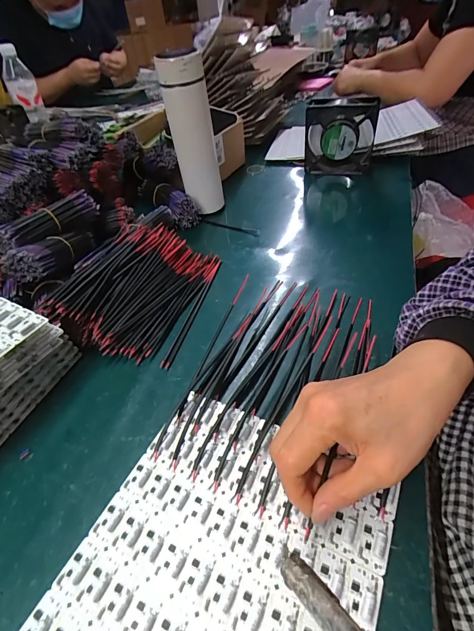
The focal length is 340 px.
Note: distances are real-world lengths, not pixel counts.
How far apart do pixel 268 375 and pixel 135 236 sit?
0.906 ft

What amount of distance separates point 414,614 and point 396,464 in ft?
0.302

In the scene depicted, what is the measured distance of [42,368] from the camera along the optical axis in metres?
0.352

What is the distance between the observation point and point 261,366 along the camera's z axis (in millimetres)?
352

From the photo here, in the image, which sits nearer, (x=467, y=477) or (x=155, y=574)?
(x=155, y=574)

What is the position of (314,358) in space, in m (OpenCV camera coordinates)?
(0.080, 0.044, 0.349)

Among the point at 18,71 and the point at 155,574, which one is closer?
the point at 155,574

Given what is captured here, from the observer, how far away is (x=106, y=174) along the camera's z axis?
550 mm

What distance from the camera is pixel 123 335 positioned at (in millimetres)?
383

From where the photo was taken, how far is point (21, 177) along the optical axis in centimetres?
47.4

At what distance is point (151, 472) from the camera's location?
0.284 m

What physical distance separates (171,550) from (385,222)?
1.628 feet

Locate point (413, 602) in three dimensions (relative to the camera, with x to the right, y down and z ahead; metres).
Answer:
(0.109, 0.177, 0.209)

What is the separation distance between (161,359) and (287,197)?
0.391 metres

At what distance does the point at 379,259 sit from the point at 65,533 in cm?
44.9

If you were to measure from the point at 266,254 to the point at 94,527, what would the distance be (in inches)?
14.56

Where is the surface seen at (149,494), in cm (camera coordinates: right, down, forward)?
(-7.0, 14.3, 27.0)

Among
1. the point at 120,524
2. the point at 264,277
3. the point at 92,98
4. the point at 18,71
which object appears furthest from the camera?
the point at 92,98

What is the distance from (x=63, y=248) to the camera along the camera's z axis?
0.460 meters

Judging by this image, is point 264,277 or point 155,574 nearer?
point 155,574

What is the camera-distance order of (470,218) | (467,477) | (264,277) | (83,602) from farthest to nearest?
(470,218) > (264,277) > (467,477) > (83,602)

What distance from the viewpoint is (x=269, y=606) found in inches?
8.44

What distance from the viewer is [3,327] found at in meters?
0.312
